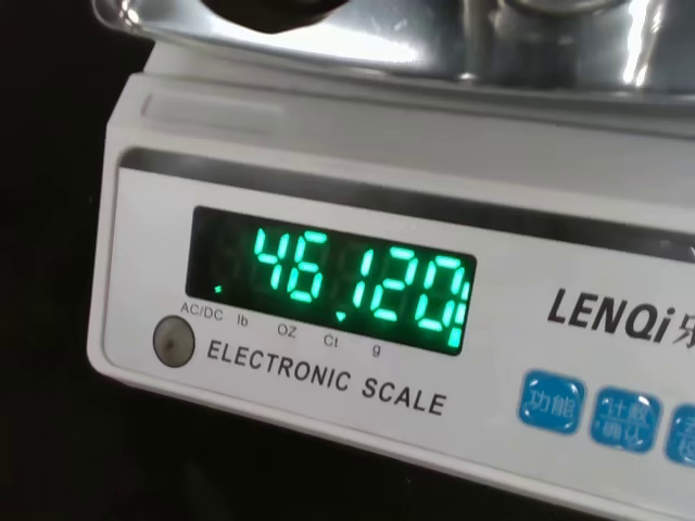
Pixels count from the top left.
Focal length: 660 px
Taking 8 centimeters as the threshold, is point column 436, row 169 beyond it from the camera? yes
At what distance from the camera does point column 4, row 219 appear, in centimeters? That's 24.3 centimeters.
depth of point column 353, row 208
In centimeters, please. Maybe 16.8 centimeters.
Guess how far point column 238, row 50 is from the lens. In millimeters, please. The camera is 163 millimeters from point column 238, row 50.
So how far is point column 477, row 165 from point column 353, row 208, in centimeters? approx 3.2 centimeters
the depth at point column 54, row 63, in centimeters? That's 25.1 centimeters.
